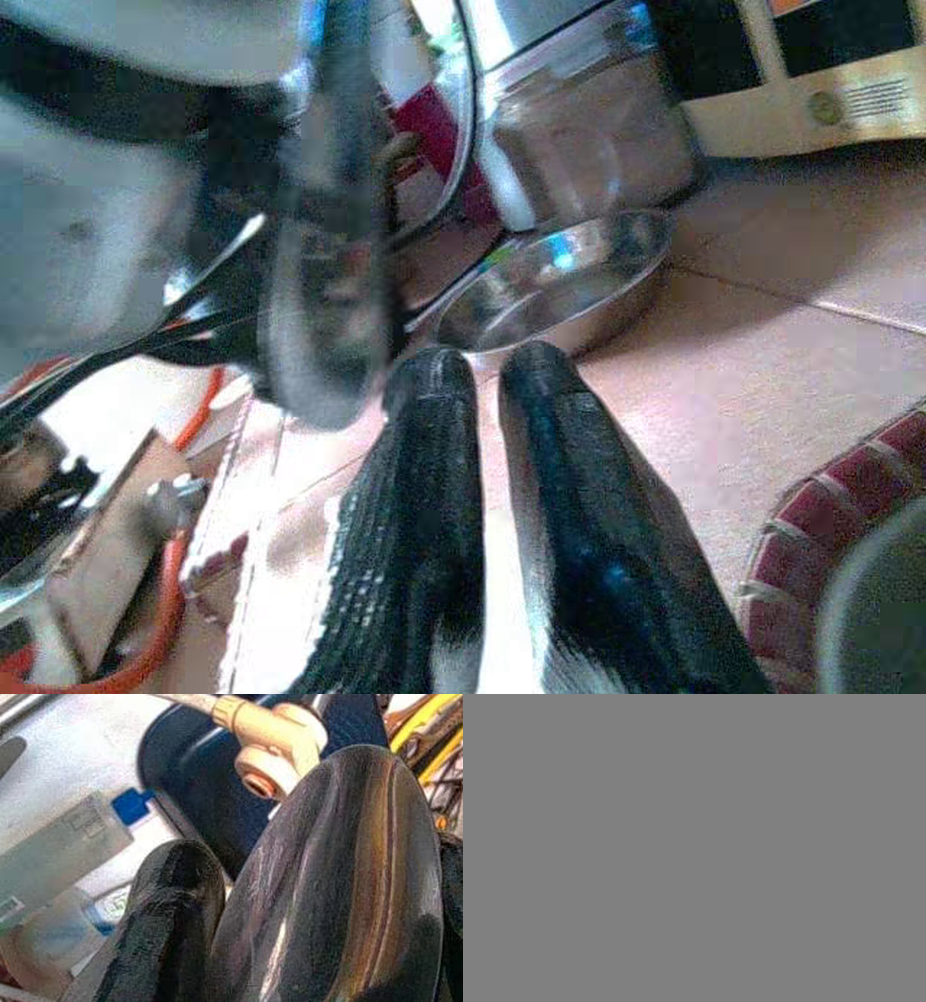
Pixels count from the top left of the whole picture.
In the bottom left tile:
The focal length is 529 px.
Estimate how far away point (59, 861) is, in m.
0.487
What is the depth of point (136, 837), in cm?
59.1
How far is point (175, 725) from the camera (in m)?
0.499
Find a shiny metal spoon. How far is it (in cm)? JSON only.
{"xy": [326, 953], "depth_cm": 6.9}
